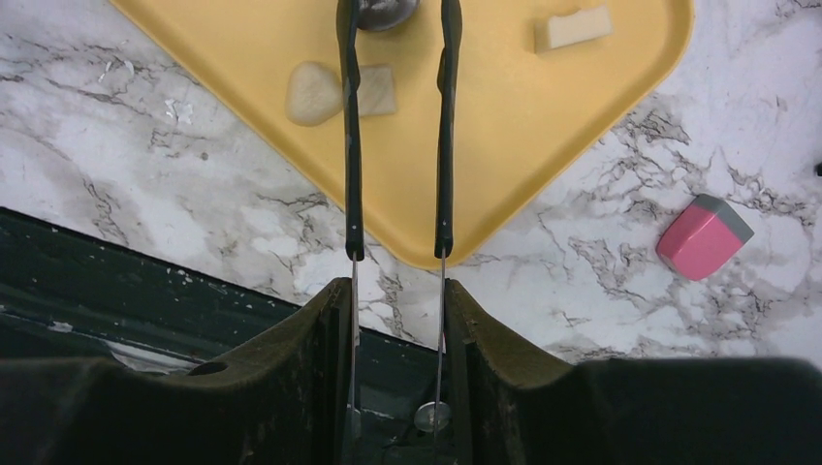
estimated width of the pink eraser = 0.053 metres
sensor-to-yellow tray distance = 0.248 metres
depth at the pink eraser = 0.281 metres
